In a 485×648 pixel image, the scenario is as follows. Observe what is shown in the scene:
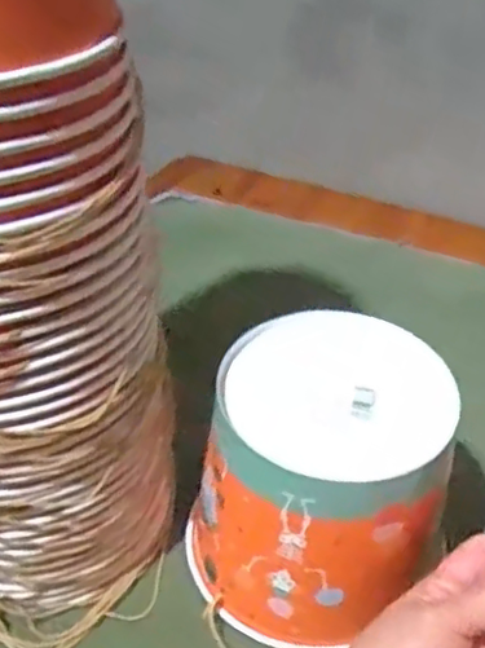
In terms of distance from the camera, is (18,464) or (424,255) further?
(424,255)

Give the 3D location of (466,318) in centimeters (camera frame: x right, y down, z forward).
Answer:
(23.1, -0.5, 81.2)

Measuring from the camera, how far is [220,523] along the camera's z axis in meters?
0.43

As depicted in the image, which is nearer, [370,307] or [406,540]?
[406,540]

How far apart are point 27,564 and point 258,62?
0.59 meters

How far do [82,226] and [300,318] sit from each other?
16.8cm

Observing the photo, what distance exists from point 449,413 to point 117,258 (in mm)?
190

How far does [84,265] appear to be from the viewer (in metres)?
0.36

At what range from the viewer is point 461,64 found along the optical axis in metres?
0.82

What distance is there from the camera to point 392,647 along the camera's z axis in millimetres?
349

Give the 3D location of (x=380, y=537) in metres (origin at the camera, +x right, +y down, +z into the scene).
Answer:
(0.073, 0.112, 0.411)

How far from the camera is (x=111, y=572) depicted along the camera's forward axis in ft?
1.56

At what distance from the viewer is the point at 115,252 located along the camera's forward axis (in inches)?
14.82

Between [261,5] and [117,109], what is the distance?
535mm

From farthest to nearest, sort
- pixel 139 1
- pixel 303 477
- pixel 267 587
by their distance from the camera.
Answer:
pixel 139 1 > pixel 267 587 > pixel 303 477

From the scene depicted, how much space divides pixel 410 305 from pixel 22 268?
1.839ft

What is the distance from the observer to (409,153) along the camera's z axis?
2.863 feet

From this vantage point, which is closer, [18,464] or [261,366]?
[18,464]

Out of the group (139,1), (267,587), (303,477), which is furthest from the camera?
(139,1)

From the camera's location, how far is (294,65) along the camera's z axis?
862 mm

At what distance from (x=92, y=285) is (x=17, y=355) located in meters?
0.05

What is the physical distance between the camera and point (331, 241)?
0.84 m

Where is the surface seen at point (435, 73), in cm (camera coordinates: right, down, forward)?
(20.2, -26.3, 83.5)
